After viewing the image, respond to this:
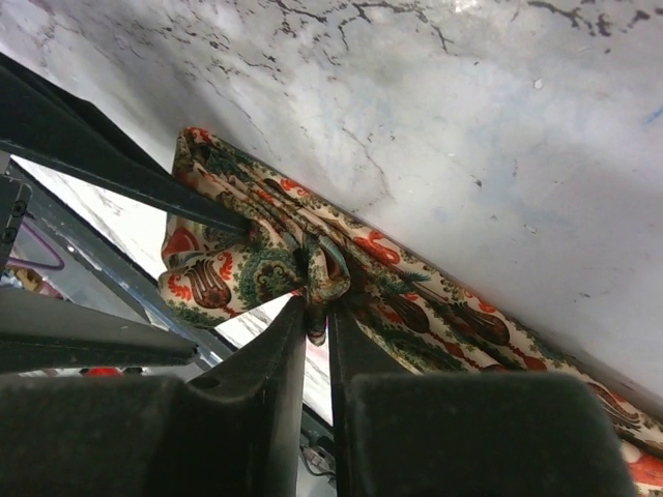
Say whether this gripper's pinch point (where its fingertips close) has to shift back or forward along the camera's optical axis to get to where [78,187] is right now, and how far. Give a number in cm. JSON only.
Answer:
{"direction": "forward", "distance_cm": 14.2}

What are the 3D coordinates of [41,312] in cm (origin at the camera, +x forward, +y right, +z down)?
(12.2, -8.8, 1.9)

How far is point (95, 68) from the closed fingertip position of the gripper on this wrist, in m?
0.13

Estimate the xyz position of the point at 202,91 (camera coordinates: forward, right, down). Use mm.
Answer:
(132, -43, -52)

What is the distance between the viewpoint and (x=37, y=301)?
0.13 meters

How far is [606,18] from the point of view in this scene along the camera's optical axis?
0.202 feet

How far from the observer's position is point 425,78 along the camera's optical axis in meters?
0.09

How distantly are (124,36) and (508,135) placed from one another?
0.13 metres

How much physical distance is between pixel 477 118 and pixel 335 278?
0.06 meters

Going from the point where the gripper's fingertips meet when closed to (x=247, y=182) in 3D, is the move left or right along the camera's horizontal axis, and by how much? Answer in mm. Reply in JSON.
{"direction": "left", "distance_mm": 24}

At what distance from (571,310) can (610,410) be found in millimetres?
32

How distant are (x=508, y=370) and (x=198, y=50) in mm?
130

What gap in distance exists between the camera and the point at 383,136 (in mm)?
101

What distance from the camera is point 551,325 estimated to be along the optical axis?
10.8 centimetres

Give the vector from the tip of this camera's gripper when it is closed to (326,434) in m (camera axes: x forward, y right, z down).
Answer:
(0.179, 0.000, 0.129)

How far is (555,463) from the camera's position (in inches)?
1.17

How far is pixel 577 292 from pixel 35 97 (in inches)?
5.40

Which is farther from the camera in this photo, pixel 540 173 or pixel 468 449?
pixel 540 173

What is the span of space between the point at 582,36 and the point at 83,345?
136 millimetres

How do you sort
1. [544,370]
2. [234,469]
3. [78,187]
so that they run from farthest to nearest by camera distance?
[78,187]
[544,370]
[234,469]

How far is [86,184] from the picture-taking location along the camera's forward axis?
0.27 metres

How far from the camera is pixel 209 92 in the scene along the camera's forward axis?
0.13 m

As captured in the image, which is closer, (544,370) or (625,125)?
(625,125)

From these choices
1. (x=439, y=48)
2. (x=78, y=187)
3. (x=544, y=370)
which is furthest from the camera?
(x=78, y=187)

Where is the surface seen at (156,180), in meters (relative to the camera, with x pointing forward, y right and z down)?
(0.114, -0.050, -0.020)

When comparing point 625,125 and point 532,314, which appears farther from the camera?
point 532,314

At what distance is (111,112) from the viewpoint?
0.18 meters
